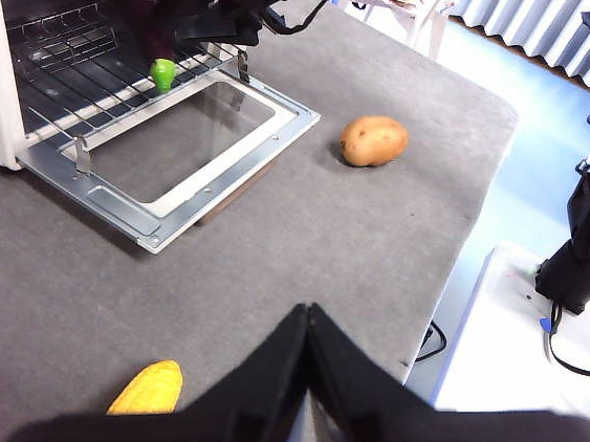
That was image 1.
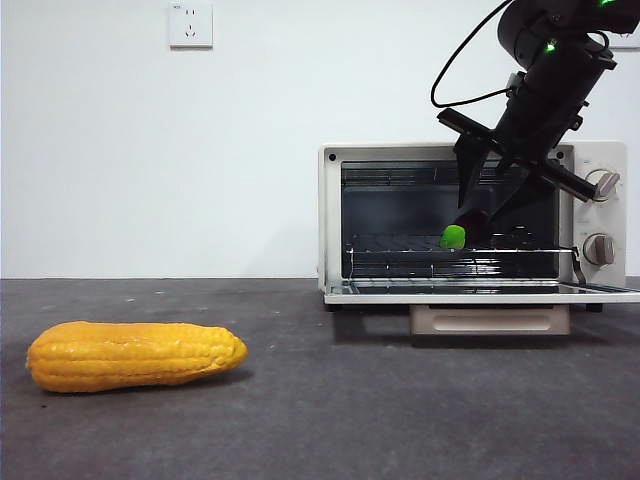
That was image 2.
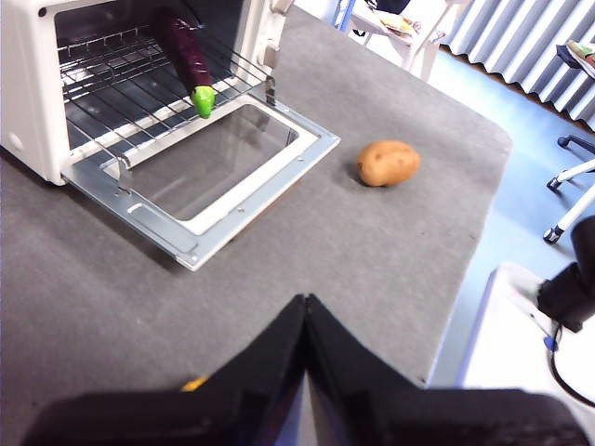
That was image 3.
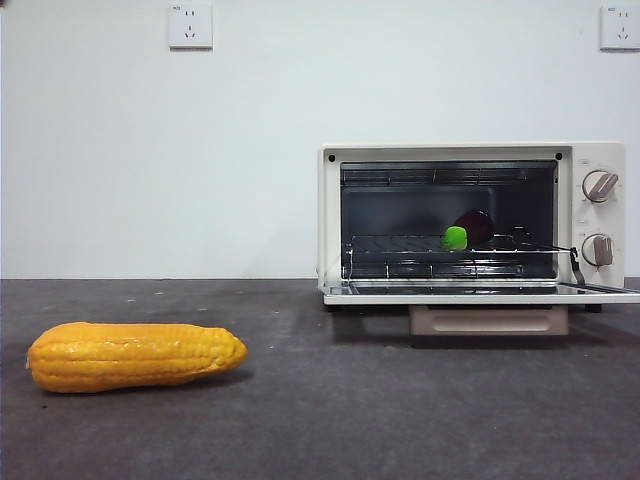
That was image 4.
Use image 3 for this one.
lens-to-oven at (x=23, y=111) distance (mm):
349
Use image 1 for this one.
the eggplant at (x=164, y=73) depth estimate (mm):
516
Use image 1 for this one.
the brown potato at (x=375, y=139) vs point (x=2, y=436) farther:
brown potato at (x=375, y=139)
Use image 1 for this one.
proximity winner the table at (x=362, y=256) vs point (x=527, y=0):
table at (x=362, y=256)
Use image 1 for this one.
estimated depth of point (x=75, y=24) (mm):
598
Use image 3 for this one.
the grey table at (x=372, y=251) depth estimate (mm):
510
